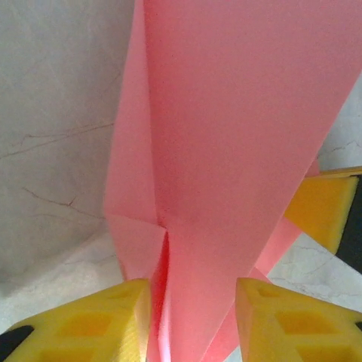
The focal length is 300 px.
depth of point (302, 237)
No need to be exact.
I'd say 19 cm.
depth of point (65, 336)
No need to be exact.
I'd say 6 cm.
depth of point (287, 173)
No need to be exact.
I'd say 11 cm.
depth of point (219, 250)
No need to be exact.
I'd say 12 cm.
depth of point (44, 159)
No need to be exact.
I'd say 10 cm.
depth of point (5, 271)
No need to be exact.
I'd say 10 cm.
